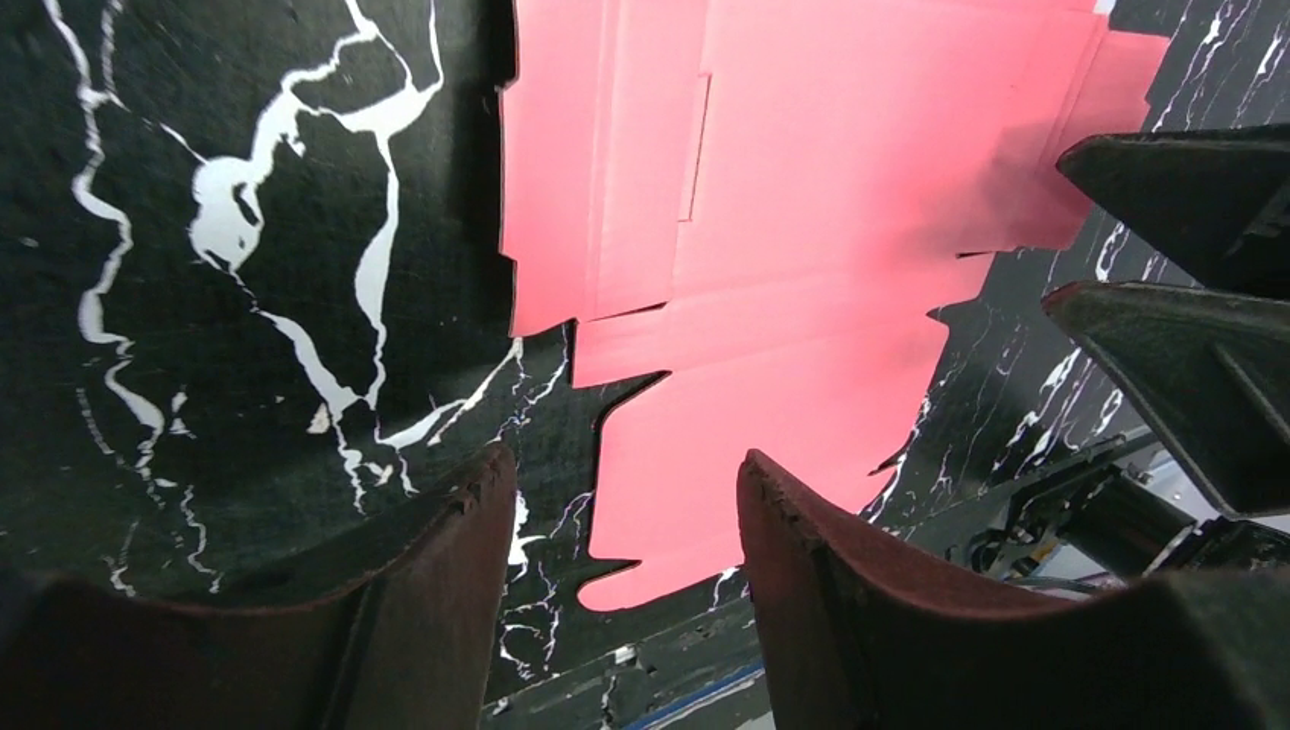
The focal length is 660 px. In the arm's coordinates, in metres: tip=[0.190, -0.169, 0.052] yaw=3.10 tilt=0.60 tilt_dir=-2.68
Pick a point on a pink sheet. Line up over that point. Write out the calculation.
Pink sheet: at (772, 148)
Where the gripper would land: (554, 372)
Offset right in the image ≈ 0.064 m
Offset up in the image ≈ 0.051 m
Image right, in the arm's axes = (cos(yaw), sin(yaw)) = (cos(3.10), sin(3.10)) = (-0.999, 0.042)
Image up, in the arm's axes = (-sin(yaw), cos(yaw)) = (-0.042, -0.999)
Move = offset right * image right + offset up * image up = 0.064 * (-0.999, 0.042) + 0.051 * (-0.042, -0.999) = (-0.066, -0.048) m
Target = tip + move = (0.190, -0.169) + (-0.066, -0.048) = (0.124, -0.217) m
Distance to move = sqrt((-0.066)^2 + (-0.048)^2) = 0.082 m
Lined up to begin with (within 0.02 m)? 0.082 >= 0.02, so no
